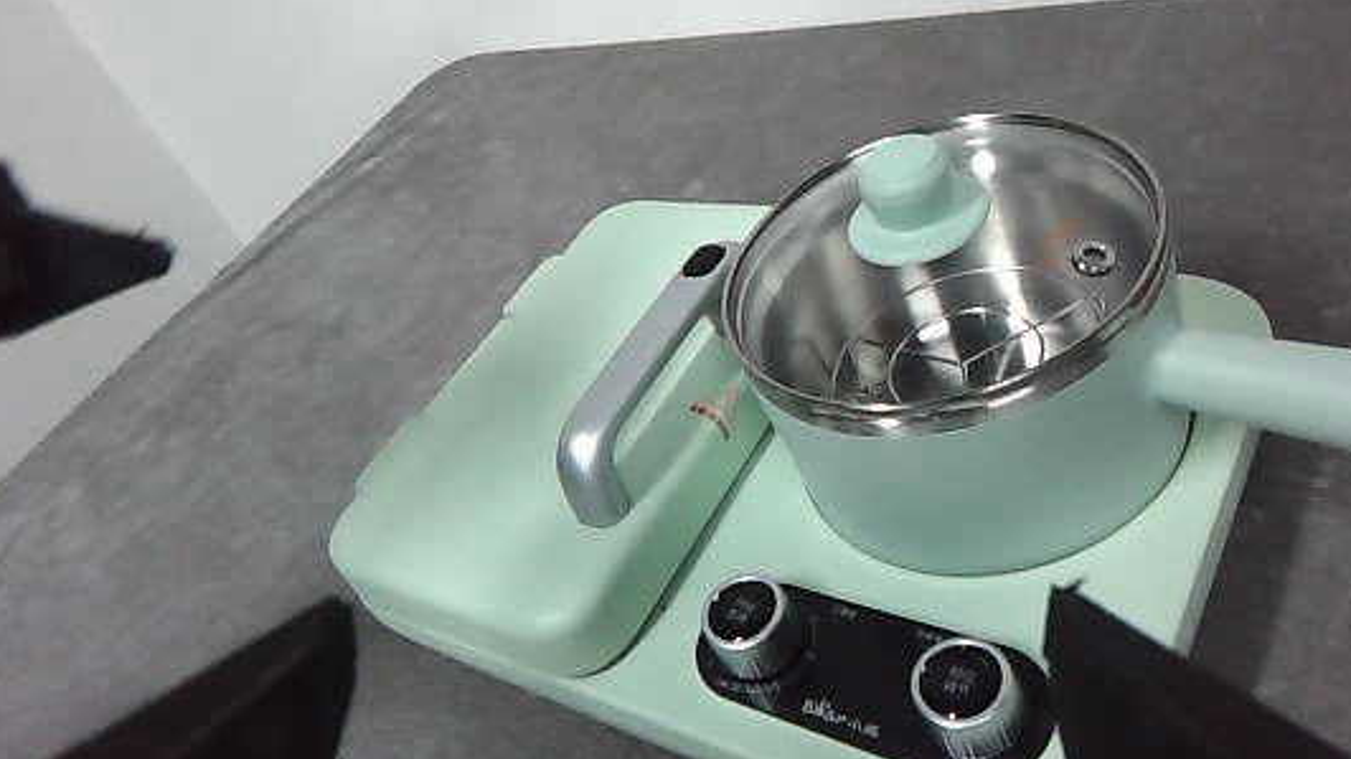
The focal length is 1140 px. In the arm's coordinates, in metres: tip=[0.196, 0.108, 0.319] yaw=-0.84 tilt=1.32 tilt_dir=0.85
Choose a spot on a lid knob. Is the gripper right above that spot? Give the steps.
Lid knob: at (923, 209)
Where the gripper would land: below the picture
Error right in the picture: about 0.030 m
Error up in the picture: about 0.254 m
Picture right, in the arm's axes = (cos(yaw), sin(yaw)) = (cos(-0.84), sin(-0.84)) = (0.667, -0.745)
Picture up, in the arm's axes = (-sin(yaw), cos(yaw)) = (0.745, 0.667)
Move = error right * picture right + error up * picture up = 0.030 * (0.667, -0.745) + 0.254 * (0.745, 0.667) = (0.209, 0.147) m
Target = tip + move = (0.196, 0.108) + (0.209, 0.147) = (0.405, 0.255) m
Length of the move = sqrt(0.209^2 + 0.147^2) = 0.256 m
Lined up (within 0.02 m)? 0.256 >= 0.02, so no
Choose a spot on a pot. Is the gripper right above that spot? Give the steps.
Pot: at (973, 366)
Where the gripper would land: below the picture
Error right in the picture: about 0.028 m
Error up in the picture: about 0.234 m
Picture right, in the arm's axes = (cos(yaw), sin(yaw)) = (cos(-0.84), sin(-0.84)) = (0.667, -0.745)
Picture up, in the arm's axes = (-sin(yaw), cos(yaw)) = (0.745, 0.667)
Move = error right * picture right + error up * picture up = 0.028 * (0.667, -0.745) + 0.234 * (0.745, 0.667) = (0.193, 0.135) m
Target = tip + move = (0.196, 0.108) + (0.193, 0.135) = (0.389, 0.243) m
Length of the move = sqrt(0.193^2 + 0.135^2) = 0.236 m
Lined up (within 0.02 m)? 0.236 >= 0.02, so no
